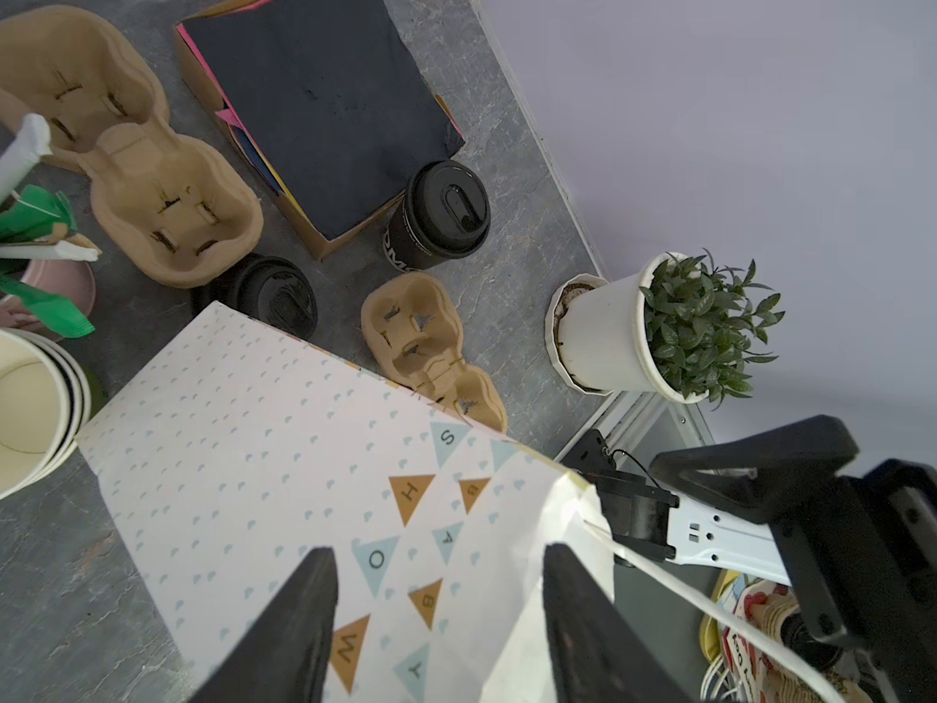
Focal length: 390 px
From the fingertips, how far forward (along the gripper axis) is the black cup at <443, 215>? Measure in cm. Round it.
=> approx. 30 cm
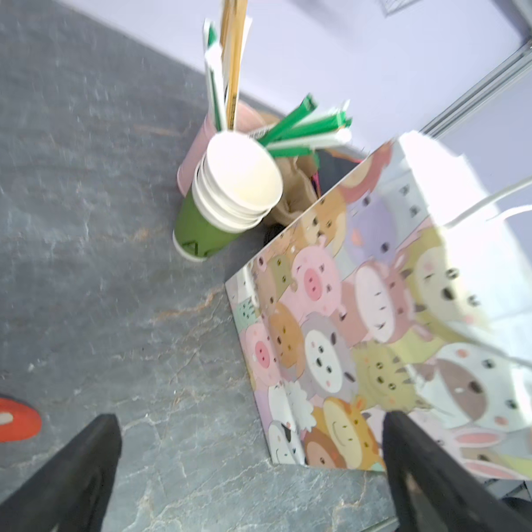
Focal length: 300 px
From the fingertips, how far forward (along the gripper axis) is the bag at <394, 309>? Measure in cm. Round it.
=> approx. 11 cm
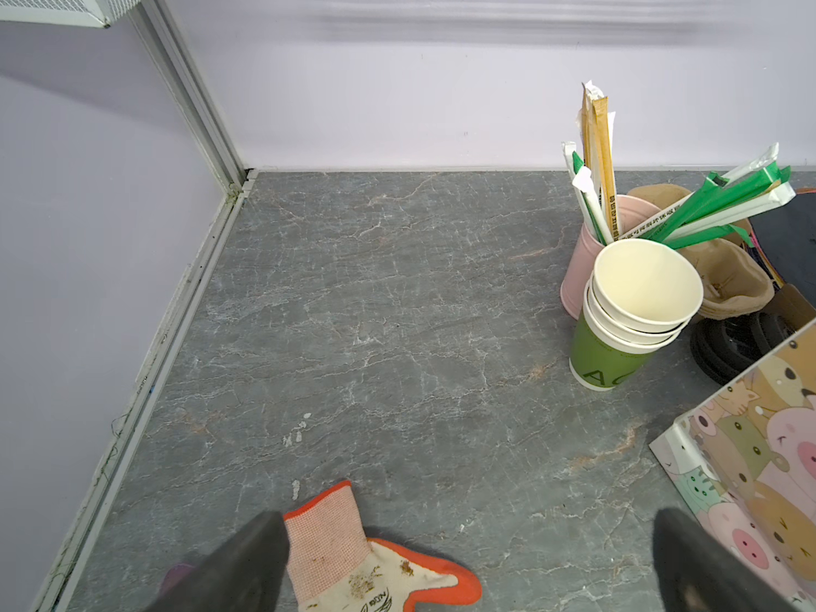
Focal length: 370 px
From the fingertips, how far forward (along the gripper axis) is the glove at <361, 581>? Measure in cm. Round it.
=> approx. 11 cm
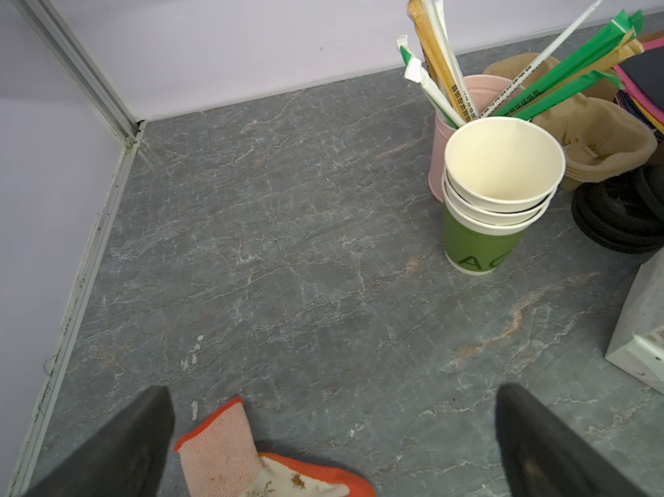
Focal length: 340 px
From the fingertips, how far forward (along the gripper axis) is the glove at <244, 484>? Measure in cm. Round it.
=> approx. 10 cm
